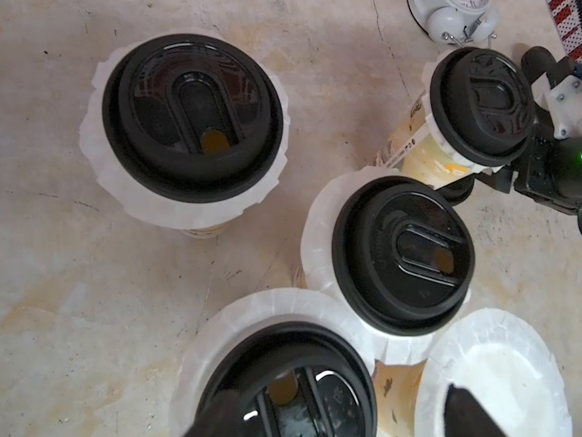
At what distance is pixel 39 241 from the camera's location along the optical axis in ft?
1.094

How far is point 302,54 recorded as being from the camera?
0.433 metres

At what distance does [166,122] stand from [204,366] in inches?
4.31

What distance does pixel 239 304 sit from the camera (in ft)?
0.599

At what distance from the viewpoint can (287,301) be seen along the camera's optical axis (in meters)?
0.185

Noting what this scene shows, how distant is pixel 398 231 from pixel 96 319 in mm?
266

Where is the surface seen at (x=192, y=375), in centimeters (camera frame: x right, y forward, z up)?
(-4.4, 18.0, -6.9)

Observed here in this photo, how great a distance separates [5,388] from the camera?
12.06 inches

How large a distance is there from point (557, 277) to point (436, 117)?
1.154 ft

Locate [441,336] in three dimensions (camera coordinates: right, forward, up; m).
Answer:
(0.089, 0.203, -0.065)

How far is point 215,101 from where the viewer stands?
0.626 feet

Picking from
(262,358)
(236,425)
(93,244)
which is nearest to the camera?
(236,425)

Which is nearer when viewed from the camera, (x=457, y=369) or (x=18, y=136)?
(x=457, y=369)

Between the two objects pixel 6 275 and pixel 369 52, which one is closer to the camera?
pixel 6 275

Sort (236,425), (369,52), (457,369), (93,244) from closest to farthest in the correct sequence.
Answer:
(236,425) → (457,369) → (93,244) → (369,52)

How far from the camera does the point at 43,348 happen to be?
317mm

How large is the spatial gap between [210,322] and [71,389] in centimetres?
20.0

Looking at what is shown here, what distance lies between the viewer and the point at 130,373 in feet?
1.062

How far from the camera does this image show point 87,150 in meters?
0.201

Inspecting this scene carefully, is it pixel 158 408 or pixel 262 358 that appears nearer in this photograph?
pixel 262 358

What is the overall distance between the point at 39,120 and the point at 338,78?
305 mm

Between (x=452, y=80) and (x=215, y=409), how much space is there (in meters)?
0.242

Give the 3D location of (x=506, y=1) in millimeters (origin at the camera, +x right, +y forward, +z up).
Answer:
(365, 549, 343)
